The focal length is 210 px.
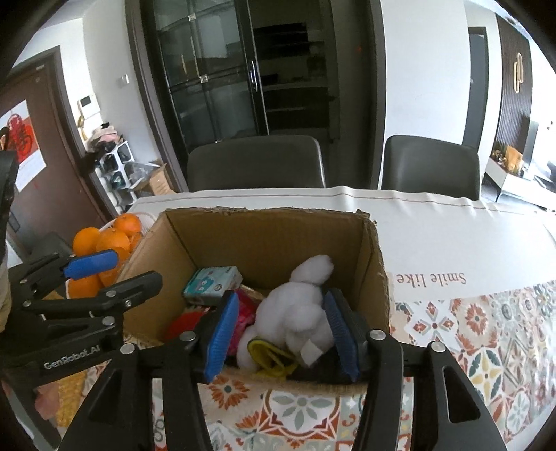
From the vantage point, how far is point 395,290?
283mm

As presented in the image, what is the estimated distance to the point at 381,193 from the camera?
0.45m

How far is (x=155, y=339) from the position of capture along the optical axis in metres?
0.20

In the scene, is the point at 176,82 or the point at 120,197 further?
the point at 120,197

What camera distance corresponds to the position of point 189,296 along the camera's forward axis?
26.1cm

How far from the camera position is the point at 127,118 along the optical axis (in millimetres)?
1138

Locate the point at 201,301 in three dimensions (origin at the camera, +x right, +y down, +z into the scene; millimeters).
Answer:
(-105, 82, 259)

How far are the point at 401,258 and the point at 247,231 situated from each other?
26.1cm

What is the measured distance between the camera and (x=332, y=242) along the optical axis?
0.693 ft

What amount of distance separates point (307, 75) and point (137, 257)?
1.49 meters

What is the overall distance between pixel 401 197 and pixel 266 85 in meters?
1.31

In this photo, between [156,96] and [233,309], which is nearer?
[233,309]

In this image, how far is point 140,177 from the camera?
4.343 ft

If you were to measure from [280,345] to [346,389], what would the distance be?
0.11 metres

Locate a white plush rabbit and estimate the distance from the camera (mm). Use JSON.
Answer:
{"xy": [299, 312], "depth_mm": 176}

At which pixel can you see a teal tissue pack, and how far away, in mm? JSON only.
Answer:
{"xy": [212, 281], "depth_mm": 260}

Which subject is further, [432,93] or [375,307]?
[432,93]

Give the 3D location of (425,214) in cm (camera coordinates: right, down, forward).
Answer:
(31.3, -5.2, 38.8)

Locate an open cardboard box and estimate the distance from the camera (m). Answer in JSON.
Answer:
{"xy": [264, 229], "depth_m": 0.218}

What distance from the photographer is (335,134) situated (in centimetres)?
135.2
